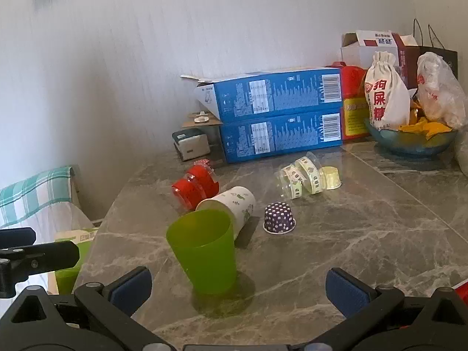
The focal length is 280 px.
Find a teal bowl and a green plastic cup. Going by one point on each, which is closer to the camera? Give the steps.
Teal bowl: at (403, 143), depth ≈ 49.5 cm
Green plastic cup: at (208, 265), depth ≈ 28.1 cm
Depths: 28.1 < 49.5
Closer: green plastic cup
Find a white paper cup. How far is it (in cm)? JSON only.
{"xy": [237, 200], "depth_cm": 39.0}
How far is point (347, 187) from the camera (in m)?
0.476
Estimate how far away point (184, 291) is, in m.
0.324
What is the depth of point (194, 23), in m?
0.719
